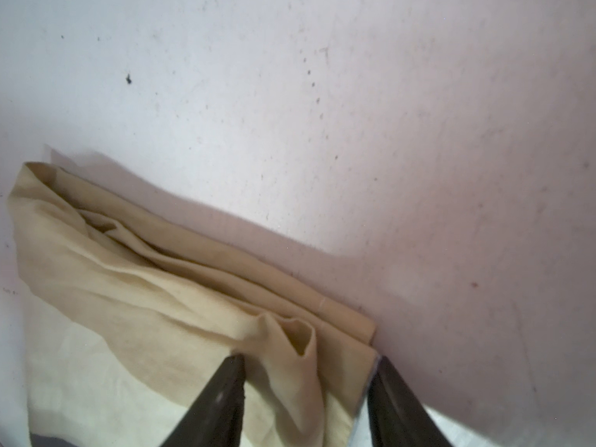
depth from camera for the spot at x=239, y=74
Tell me briefly.
Depth: 3.9 inches.
depth from camera for the spot at x=268, y=296
Tell me briefly.
Depth: 3.7 inches.
depth from camera for the spot at x=332, y=291
Tell me briefly.
Depth: 3.8 inches.
depth from camera for the spot at x=499, y=318
Tell me briefly.
Depth: 2.9 inches.
